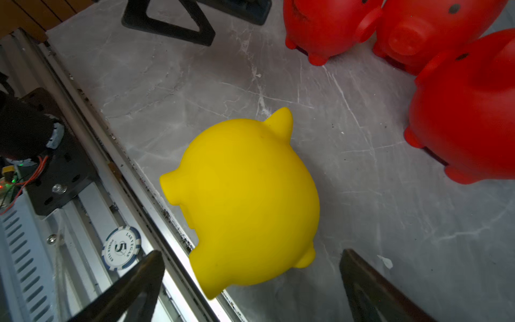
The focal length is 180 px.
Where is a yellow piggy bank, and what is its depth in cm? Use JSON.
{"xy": [242, 188], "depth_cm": 10.3}
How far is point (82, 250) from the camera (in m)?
0.195
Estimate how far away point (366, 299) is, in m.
0.078
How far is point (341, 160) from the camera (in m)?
0.205
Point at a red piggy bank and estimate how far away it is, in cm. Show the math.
Pixel: (326, 25)
Endpoints: (286, 32), (373, 32)
Apparent span = 373 - 286 = 87 px
True span ≈ 10.3 cm
Depth = focal length · true span / apparent span = 180 · 10.3 / 87 = 21.3 cm
